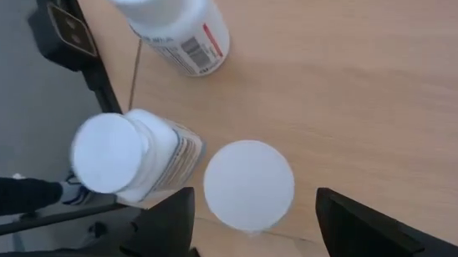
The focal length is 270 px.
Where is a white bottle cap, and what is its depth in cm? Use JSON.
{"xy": [248, 184], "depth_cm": 12.9}
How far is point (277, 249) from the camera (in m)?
0.23
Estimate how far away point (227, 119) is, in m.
0.20
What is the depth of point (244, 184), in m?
0.13
